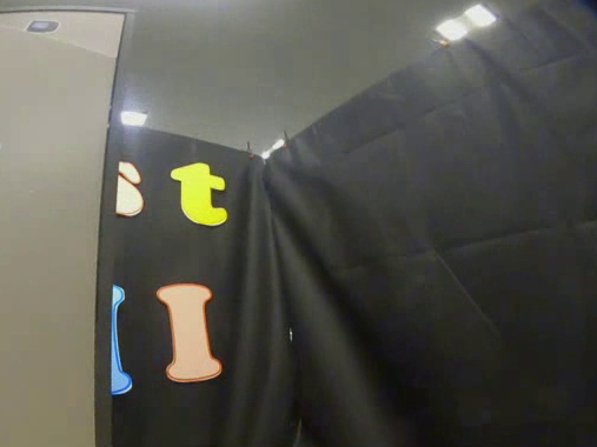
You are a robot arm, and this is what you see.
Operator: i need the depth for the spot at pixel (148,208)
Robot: 107.7 cm
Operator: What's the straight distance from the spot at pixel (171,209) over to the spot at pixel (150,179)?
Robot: 13.8 cm
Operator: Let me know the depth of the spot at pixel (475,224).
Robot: 78.4 cm
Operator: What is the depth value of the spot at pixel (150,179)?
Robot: 113.7 cm
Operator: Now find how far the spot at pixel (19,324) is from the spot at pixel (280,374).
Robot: 93.9 cm
